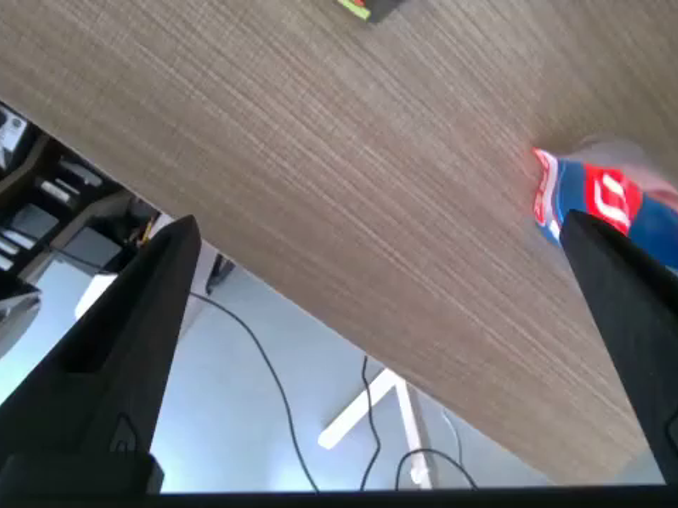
Of point (85, 28) and point (86, 349), the more remote from the camera is point (85, 28).
The actual distance between point (86, 349) and point (403, 369) is close to 0.230 meters.
Measured in 3D, the distance from point (238, 33) to point (85, 28) is 0.070 meters.
Point (565, 86) has a depth from the camera of 0.229 meters.
Point (548, 422) lies at roughly 0.315 meters from the camera.
The straight-line distance between point (548, 422) and point (592, 61) is 0.231 meters.
